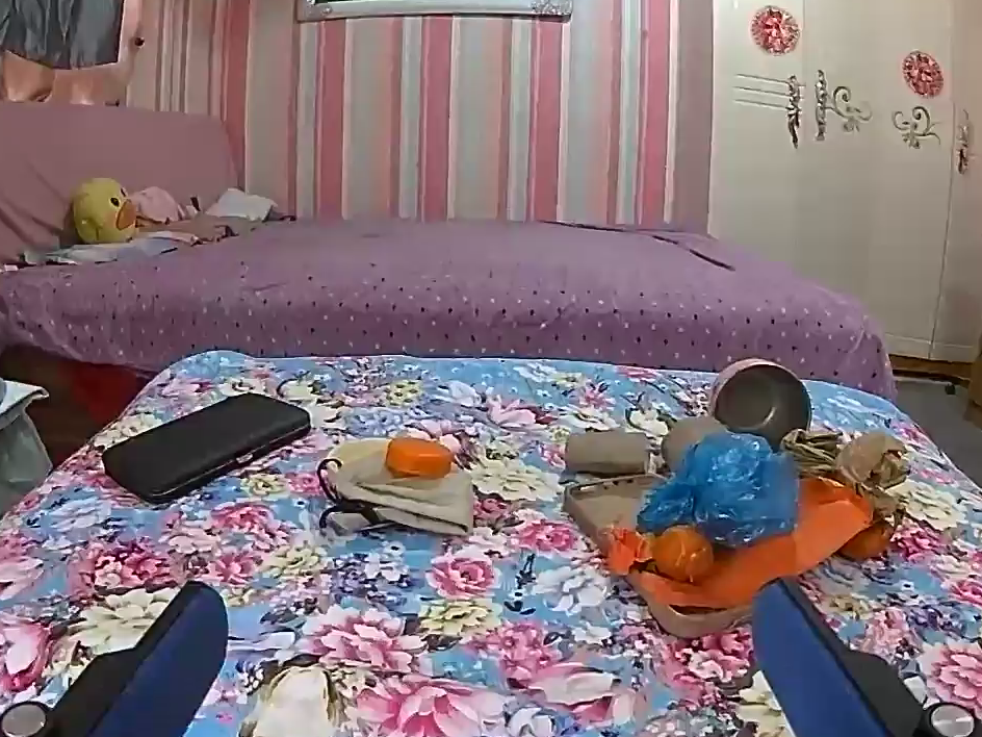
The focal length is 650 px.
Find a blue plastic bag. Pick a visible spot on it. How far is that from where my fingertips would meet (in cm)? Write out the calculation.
Where the fingertips would meet: pixel (483, 575), depth: about 13.1 cm
Blue plastic bag: pixel (731, 484), depth: about 31.0 cm
Ahead = object depth - fingertip depth = 31.0 - 13.1 = 17.9 cm
Right of the fingertips: about 12.6 cm
Down from the fingertips: about 0.4 cm
Total distance = sqrt(ahead^2 + right^2 + down^2) = sqrt(17.9^2 + 12.6^2 + 0.4^2) = 21.9 cm
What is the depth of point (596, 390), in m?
0.57
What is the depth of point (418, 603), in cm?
30.5
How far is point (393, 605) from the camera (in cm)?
30.2
